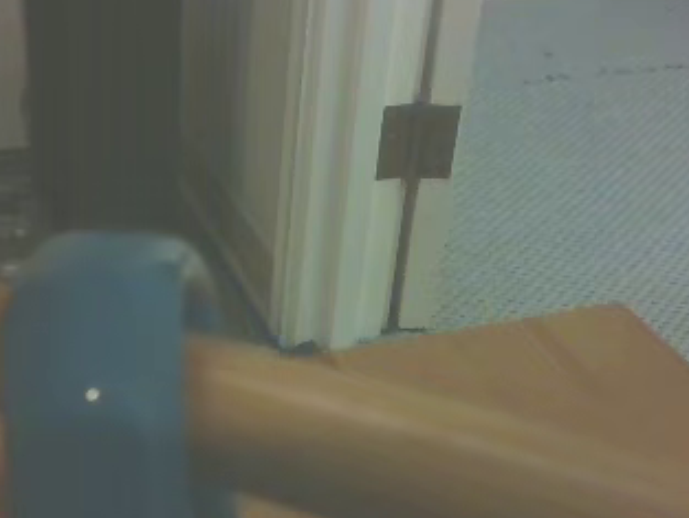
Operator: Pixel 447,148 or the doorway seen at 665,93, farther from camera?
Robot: The doorway seen at 665,93, I'd say.
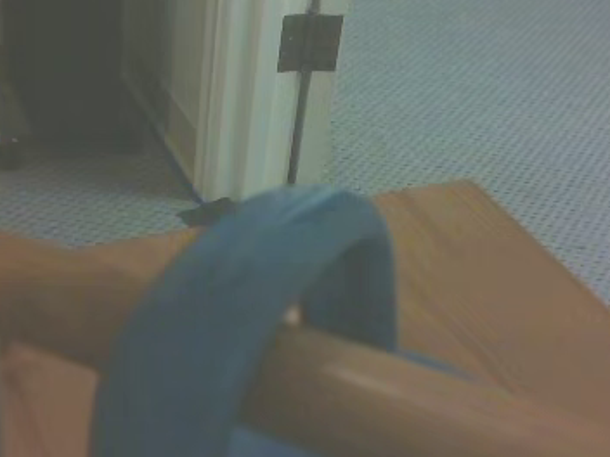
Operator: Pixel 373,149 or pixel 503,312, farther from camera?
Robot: Pixel 373,149, I'd say.
